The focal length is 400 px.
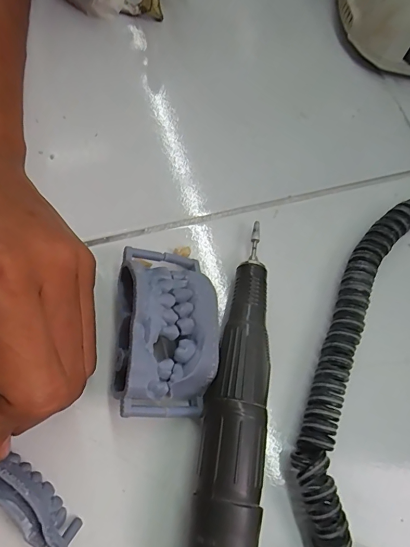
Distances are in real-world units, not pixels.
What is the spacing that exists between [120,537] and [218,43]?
427 millimetres

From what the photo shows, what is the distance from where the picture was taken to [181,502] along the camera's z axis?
0.587 feet

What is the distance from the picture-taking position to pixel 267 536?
18.1 centimetres

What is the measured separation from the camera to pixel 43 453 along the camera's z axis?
0.595 feet

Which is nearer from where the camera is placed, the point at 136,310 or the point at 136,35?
the point at 136,310

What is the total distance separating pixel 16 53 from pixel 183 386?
0.203m

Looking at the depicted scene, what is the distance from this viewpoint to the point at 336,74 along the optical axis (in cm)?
31.0

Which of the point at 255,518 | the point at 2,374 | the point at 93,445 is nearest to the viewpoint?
the point at 2,374

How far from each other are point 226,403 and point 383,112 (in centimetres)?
23.8

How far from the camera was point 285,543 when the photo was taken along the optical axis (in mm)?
180

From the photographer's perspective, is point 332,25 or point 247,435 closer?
point 247,435

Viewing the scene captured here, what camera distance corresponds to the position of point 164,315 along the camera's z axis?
186mm

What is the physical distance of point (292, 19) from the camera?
1.082 ft

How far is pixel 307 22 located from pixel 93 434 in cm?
32.3

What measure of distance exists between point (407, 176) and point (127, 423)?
221 millimetres

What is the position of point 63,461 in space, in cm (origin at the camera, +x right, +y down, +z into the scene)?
(-6.6, 8.8, 18.2)

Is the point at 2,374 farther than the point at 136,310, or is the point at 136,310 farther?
the point at 136,310

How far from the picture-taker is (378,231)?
0.737 ft

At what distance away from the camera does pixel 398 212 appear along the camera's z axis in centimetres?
23.1

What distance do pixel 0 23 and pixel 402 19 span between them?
229 millimetres

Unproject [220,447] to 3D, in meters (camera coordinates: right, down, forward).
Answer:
(0.006, 0.073, 0.167)

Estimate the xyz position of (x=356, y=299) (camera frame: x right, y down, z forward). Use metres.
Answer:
(0.077, 0.014, 0.210)

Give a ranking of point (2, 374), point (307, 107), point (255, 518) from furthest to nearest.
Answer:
point (307, 107), point (255, 518), point (2, 374)
